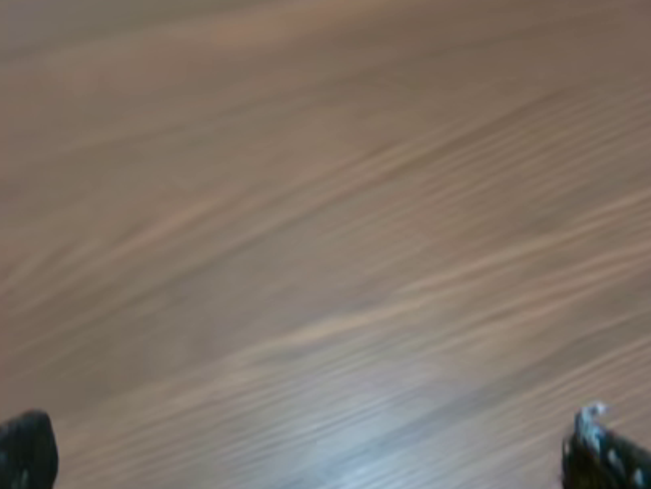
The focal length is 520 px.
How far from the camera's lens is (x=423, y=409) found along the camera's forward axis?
0.261 metres

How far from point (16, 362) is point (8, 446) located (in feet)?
0.764

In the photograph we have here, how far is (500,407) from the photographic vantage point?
26.2cm

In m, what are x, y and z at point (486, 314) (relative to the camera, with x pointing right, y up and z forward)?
(0.091, -0.040, 0.296)

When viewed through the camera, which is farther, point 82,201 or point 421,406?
point 82,201

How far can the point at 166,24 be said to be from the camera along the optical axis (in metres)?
0.495

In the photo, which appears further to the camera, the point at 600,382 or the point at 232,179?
the point at 232,179

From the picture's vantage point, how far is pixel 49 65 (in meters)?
0.455

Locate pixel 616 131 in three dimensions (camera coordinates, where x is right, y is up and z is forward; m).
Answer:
(0.220, 0.086, 0.398)

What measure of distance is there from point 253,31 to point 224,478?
0.396m

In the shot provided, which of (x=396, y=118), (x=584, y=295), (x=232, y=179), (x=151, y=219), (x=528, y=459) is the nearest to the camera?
(x=528, y=459)

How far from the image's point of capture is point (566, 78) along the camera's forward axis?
17.39 inches

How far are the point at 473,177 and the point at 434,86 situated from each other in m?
0.108

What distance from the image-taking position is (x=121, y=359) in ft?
0.913

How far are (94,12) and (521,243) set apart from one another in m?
0.428

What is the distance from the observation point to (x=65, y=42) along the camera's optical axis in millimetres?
477

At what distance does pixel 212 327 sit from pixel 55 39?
0.354 m

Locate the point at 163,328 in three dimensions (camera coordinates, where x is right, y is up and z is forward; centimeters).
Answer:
(-9.1, -4.7, 29.1)

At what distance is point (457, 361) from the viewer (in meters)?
0.278

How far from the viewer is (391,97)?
42.4cm

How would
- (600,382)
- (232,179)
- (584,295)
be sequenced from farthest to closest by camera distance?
(232,179) → (584,295) → (600,382)

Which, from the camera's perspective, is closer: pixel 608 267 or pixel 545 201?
pixel 608 267

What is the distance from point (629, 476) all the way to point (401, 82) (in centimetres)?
39.8
